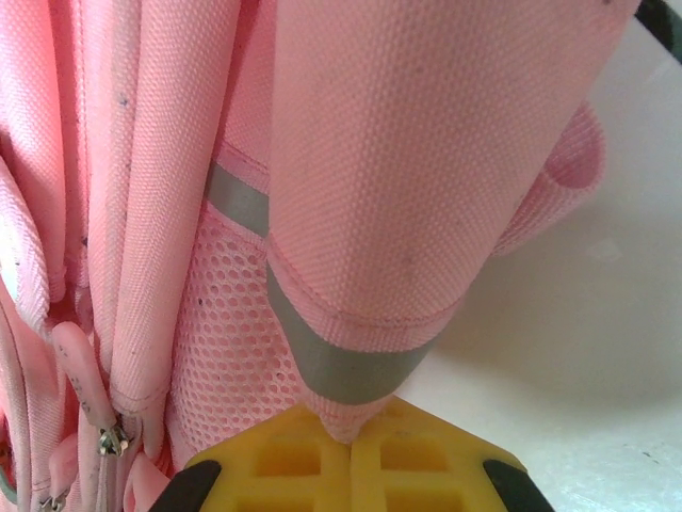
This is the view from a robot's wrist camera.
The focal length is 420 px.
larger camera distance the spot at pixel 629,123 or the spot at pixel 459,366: the spot at pixel 459,366
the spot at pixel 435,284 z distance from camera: 6.3 cm
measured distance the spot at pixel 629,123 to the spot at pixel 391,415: 6.8 cm
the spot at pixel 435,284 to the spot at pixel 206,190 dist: 4.8 cm
